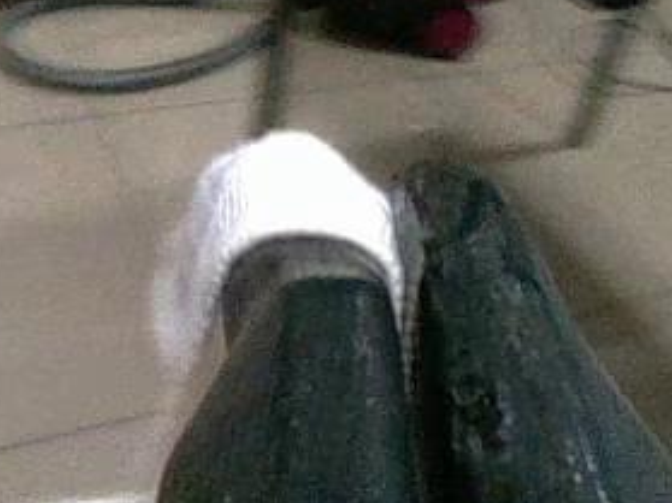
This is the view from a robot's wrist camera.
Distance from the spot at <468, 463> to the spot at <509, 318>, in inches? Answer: 0.5 inches
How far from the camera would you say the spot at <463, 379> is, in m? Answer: 0.069 metres
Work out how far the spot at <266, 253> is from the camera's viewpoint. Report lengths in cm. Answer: 8.3 centimetres
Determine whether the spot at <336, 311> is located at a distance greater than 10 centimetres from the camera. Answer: no
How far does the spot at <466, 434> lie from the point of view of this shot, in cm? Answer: 6.5 centimetres
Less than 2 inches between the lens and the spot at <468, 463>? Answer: no
